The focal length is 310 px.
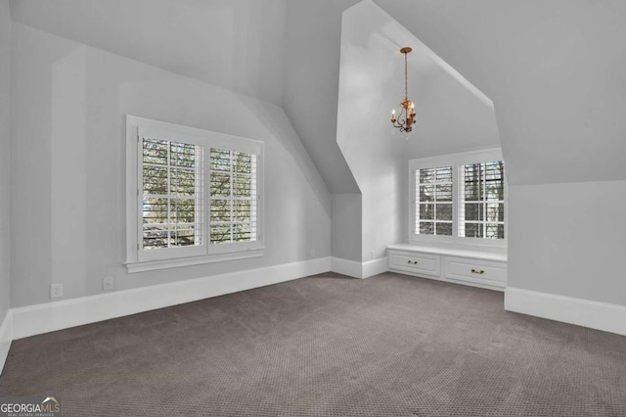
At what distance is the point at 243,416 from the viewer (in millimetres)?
1641

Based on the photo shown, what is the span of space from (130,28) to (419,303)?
4120mm

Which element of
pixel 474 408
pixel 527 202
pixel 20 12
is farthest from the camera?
pixel 527 202

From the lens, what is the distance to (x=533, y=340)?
2590 mm

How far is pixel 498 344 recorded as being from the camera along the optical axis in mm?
2512

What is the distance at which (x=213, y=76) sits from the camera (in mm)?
3691

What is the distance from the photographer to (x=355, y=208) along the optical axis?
4.84 meters

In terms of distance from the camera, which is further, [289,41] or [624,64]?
[289,41]

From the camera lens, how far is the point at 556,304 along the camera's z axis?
304cm

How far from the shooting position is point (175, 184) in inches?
135

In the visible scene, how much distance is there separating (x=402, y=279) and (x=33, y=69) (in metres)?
4.81

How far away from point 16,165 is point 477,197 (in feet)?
17.7

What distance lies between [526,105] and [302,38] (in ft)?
7.91

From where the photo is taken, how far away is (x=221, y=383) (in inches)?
76.8

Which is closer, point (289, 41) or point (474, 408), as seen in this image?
point (474, 408)

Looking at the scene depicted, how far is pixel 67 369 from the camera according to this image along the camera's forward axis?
82.3 inches

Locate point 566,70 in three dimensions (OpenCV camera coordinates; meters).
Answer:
(1.94, -1.05, 2.36)

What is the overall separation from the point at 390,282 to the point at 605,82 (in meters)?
3.15

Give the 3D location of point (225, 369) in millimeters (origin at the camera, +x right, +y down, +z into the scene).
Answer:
(-599, 1101, 2117)

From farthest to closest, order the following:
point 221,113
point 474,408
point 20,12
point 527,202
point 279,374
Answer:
point 221,113
point 527,202
point 20,12
point 279,374
point 474,408

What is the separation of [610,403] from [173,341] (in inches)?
116

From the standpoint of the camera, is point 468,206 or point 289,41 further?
point 468,206

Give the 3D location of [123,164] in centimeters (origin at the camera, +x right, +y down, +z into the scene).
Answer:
(-191, -44, 312)
